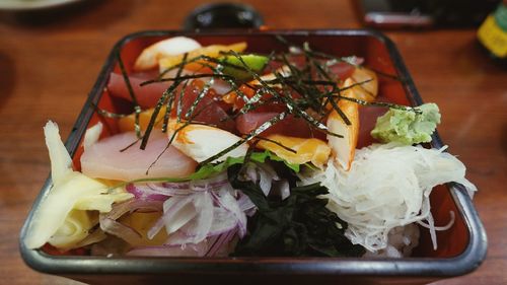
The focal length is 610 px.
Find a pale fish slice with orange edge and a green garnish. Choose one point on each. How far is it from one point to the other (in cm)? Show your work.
Pale fish slice with orange edge: at (197, 53), depth ≈ 27.5 cm
Green garnish: at (238, 160), depth ≈ 21.4 cm
Gap across the image ≈ 5.0 cm
Depth gap = 27.5 − 21.4 = 6.1 cm
Distance = √(gap across the image² + depth gap²) = √(5.0² + 6.1²) = 7.9 cm
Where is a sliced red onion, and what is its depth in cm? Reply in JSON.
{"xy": [200, 219], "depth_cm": 21.0}
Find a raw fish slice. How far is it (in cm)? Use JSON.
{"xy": [135, 159], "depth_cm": 22.5}
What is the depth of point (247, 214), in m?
0.212
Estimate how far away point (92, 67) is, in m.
0.336
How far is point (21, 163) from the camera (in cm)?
27.6
